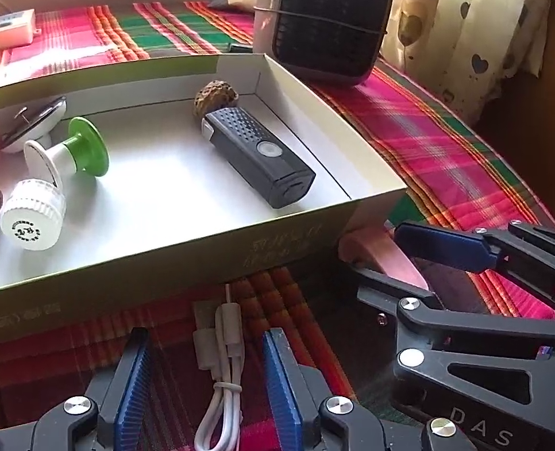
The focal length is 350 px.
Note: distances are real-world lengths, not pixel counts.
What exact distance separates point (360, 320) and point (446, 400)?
2.92 inches

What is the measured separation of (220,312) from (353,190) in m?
0.11

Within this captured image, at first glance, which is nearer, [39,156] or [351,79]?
[39,156]

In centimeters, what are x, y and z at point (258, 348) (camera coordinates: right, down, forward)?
(-0.6, 4.7, 13.0)

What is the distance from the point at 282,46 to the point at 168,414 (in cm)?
27.6

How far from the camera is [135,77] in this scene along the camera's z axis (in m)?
0.20

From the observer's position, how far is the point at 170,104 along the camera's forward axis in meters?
0.22

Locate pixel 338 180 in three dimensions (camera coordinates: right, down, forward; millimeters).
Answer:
(37, -26, 208)

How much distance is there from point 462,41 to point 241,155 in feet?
2.70

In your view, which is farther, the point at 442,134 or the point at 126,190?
the point at 442,134

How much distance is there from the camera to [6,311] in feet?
0.28

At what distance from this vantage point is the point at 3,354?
9.5 centimetres

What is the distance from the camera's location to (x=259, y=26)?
0.27 metres

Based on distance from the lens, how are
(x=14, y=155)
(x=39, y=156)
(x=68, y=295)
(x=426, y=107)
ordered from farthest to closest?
(x=426, y=107)
(x=14, y=155)
(x=39, y=156)
(x=68, y=295)

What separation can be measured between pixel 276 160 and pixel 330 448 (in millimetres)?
132

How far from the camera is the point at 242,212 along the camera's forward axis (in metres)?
0.17

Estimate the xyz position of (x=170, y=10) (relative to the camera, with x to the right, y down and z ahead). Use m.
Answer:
(-0.130, -0.298, 0.405)

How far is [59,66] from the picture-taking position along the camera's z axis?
0.23 meters

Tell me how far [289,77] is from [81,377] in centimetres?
20.7

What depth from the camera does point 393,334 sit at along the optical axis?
0.15 meters

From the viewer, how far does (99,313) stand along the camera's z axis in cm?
11.3

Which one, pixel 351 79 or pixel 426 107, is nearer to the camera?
pixel 351 79

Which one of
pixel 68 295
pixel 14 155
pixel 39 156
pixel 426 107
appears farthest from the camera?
pixel 426 107
